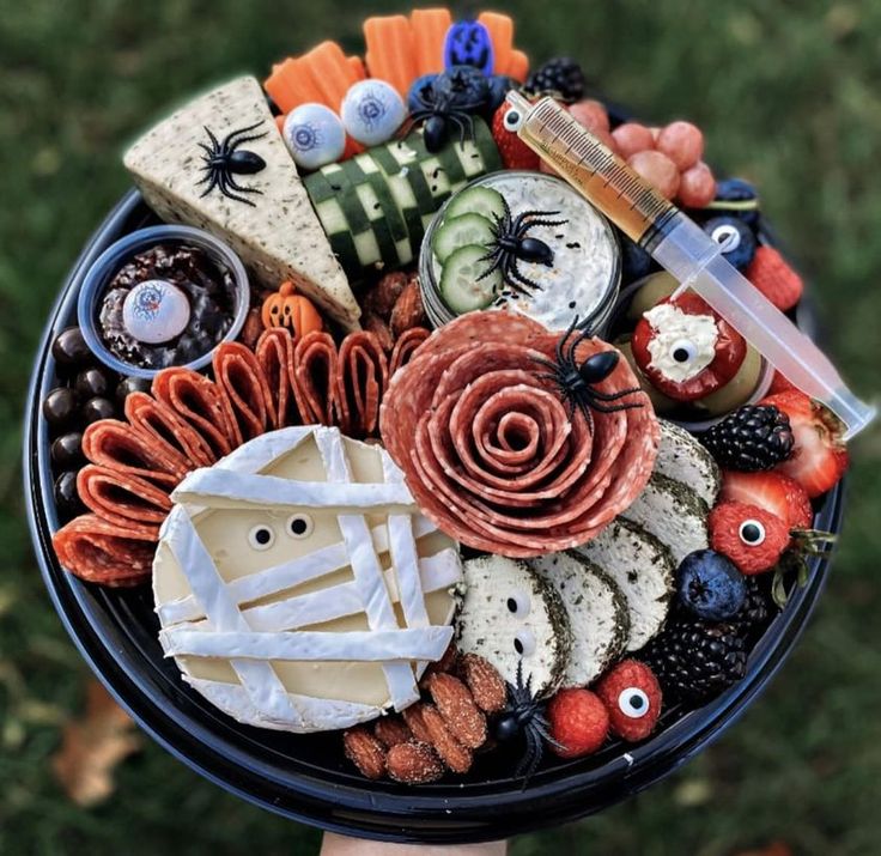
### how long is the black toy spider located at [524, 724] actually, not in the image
about 41 mm

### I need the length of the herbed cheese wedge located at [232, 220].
about 103 mm

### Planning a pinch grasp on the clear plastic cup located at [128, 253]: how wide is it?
about 64 mm

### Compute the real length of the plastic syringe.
about 174 mm

